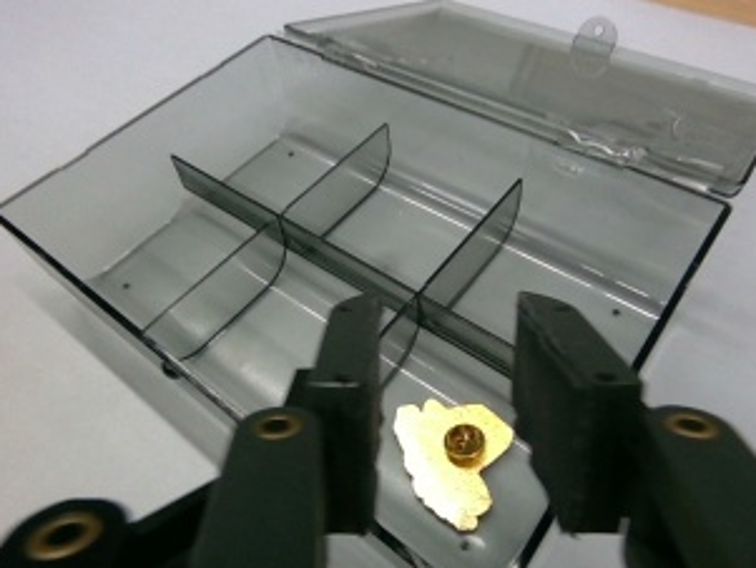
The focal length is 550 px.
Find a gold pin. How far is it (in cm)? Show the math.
Position in the image: (455, 438)
Edge pixels: (428, 506), (460, 405)
Size in the image = sqrt((460 - 428)**2 + (506 - 405)**2) = 106 px
Physical size ~ 3.0 cm
Distance from the camera = focal length * physical size / size in the image = 550 * 3.0 / 106 = 15.6 cm
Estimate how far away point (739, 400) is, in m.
0.161
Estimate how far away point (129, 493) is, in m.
0.158
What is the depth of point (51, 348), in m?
0.192
